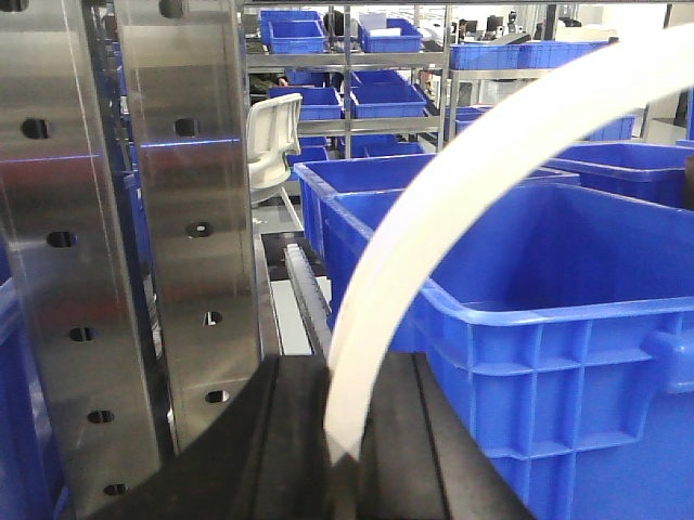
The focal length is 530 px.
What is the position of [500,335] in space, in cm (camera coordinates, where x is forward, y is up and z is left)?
(26.5, -4.9, -8.2)

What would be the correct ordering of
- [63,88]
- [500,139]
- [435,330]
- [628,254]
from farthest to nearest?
[628,254] > [435,330] > [63,88] > [500,139]

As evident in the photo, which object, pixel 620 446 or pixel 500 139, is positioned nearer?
pixel 500 139

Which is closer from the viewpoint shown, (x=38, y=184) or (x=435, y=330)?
(x=38, y=184)

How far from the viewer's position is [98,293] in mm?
252

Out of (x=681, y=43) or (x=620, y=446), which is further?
(x=620, y=446)

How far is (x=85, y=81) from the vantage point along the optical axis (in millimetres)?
219

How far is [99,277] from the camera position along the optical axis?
0.825 ft

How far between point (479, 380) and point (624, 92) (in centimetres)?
21.5

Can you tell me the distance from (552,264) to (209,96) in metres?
0.59

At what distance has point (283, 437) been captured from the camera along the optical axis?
83 millimetres

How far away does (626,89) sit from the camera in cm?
8.3

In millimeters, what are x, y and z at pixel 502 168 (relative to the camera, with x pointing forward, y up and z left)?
(85, 11, -27)

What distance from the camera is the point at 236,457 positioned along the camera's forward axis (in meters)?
0.08

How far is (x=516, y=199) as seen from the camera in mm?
688

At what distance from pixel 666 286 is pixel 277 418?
1.805ft

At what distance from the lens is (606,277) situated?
0.61 metres

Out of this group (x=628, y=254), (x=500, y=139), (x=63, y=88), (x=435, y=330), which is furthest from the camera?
(x=628, y=254)

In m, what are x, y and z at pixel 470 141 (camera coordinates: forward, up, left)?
(0.088, 0.016, -0.022)

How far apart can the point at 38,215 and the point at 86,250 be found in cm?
2.5

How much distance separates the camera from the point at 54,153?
22.9cm

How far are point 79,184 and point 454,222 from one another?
199 mm

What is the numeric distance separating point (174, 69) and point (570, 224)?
0.57 meters
